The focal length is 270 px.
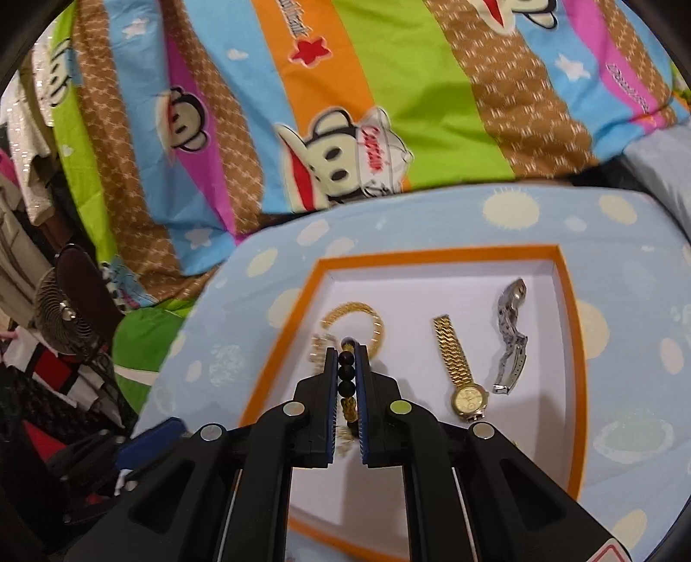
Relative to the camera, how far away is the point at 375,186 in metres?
0.366

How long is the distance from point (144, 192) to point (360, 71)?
0.460 m

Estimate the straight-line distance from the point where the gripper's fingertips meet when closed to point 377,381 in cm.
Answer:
3.7

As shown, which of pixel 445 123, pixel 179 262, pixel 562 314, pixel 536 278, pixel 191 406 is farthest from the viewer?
pixel 179 262

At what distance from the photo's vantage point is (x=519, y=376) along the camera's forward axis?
0.133 metres

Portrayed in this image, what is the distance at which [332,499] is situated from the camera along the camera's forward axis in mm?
132

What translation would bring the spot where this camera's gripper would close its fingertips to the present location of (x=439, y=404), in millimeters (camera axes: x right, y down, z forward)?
(56, 34, 20)

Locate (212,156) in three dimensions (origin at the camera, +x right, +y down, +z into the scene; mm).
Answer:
(-307, -306, 496)

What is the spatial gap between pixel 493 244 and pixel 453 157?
0.633ft

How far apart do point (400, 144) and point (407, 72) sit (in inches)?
4.80

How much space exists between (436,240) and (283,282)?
17.3cm

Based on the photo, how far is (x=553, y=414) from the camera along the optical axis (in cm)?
10.9

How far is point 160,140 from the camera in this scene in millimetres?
378

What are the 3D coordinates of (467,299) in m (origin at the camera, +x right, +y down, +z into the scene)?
(0.091, 0.006, 0.188)

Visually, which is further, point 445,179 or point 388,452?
point 445,179

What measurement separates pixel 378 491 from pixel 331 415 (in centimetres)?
9.7

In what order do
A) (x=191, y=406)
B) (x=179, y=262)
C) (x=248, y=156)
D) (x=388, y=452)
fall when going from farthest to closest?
(x=179, y=262) > (x=248, y=156) > (x=191, y=406) > (x=388, y=452)

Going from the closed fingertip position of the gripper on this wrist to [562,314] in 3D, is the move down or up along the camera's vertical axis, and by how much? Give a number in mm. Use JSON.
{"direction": "up", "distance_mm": 21}

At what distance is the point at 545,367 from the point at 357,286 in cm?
16.9

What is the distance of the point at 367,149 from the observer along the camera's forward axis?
0.367 m

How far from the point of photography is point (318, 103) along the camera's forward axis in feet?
1.137

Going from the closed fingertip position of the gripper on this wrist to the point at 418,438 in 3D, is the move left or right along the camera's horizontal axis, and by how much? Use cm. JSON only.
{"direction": "right", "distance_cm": 1.9}

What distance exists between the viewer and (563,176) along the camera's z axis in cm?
25.4

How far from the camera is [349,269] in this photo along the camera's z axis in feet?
0.794

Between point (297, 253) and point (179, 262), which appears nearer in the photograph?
point (297, 253)

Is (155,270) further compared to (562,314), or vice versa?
(155,270)

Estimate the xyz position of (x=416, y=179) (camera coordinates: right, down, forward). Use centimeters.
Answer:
(9.9, -15.8, 34.8)
